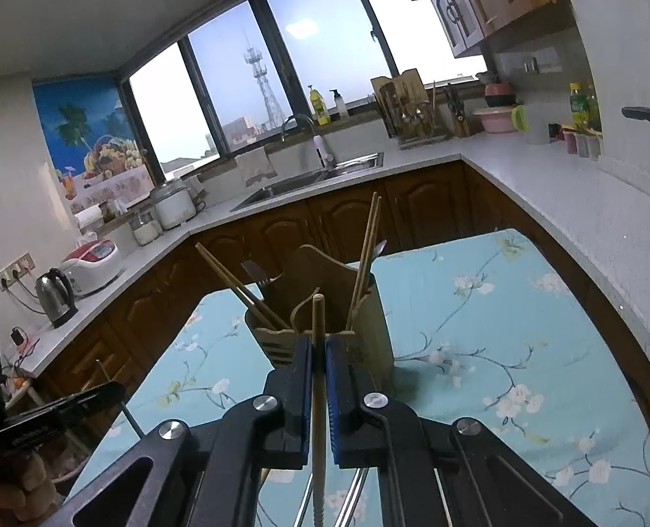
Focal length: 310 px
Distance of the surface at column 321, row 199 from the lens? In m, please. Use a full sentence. The picture puts the surface at column 321, row 199 at a depth of 1.3 m.
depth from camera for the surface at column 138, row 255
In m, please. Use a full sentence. The distance between the lens and the surface at column 138, row 255 is 1.5 m.
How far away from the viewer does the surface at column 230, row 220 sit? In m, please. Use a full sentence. Along the camera's viewing axis, the surface at column 230, row 220 is 1.5 m out.
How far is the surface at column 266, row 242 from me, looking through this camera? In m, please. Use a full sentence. From the viewpoint of this photo, the surface at column 266, row 242 is 1.5 m away.
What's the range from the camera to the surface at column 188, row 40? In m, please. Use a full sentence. From the lens, the surface at column 188, row 40 is about 1.7 m away.
